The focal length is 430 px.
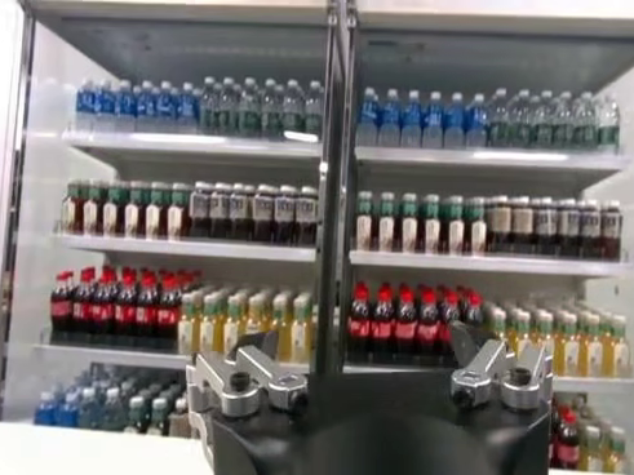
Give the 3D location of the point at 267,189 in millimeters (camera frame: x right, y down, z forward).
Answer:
(-159, -161, 1447)

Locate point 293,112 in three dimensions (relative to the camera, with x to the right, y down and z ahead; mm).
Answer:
(-75, -419, 1460)

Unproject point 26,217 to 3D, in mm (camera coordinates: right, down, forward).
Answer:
(-906, -62, 1422)

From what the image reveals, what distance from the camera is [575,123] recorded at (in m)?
1.353

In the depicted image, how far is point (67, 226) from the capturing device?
4.934 ft

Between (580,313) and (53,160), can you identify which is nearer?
(580,313)

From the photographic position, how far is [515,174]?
1.497m

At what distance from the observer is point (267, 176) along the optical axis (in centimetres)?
169.6

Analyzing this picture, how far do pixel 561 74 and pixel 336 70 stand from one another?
848 mm

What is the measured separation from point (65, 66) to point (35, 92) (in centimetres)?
17.4

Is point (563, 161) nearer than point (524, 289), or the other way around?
point (563, 161)

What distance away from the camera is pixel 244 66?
5.317 ft

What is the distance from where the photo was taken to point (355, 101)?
1380 mm

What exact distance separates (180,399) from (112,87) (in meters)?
1.092

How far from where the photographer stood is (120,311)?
1429 millimetres

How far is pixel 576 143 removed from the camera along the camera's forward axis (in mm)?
1367

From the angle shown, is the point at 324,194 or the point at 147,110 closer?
the point at 324,194

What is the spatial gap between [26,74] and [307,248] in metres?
1.020

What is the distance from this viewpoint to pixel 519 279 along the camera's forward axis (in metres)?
1.581

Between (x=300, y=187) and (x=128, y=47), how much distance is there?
2.620 feet

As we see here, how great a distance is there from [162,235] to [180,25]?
0.701 m
